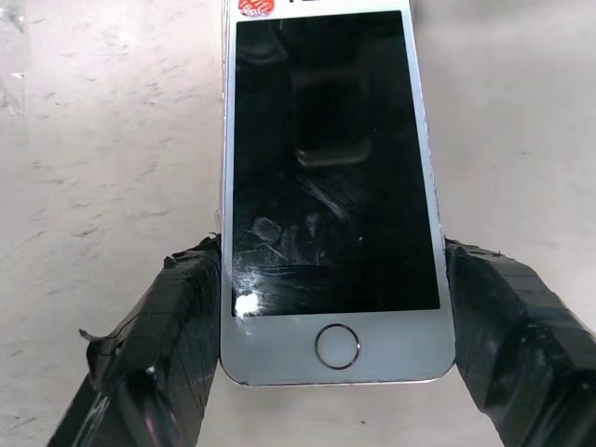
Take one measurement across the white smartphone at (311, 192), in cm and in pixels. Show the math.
Real size ≈ 5.4 cm
Edge pixels: (223, 192), (434, 192)
Size in pixels = 434 − 223 = 211 px
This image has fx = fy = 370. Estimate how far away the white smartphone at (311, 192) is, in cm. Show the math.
Distance from the camera = focal length × real size ÷ size in pixels = 370 × 5.4 ÷ 211 = 9.5 cm
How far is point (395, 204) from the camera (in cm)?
9.3
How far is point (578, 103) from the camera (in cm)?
12.0
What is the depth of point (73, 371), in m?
0.112
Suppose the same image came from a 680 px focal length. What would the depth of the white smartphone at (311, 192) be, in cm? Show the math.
Distance from the camera = focal length × real size ÷ size in pixels = 680 × 5.4 ÷ 211 = 17.4 cm
